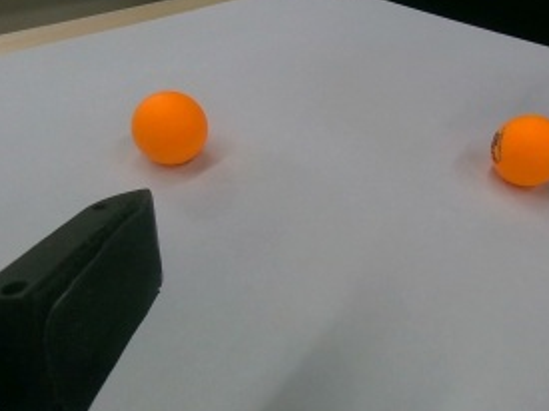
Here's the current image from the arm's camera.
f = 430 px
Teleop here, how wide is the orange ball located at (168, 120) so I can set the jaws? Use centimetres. ~3.7cm
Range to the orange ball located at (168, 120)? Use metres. ~0.220m
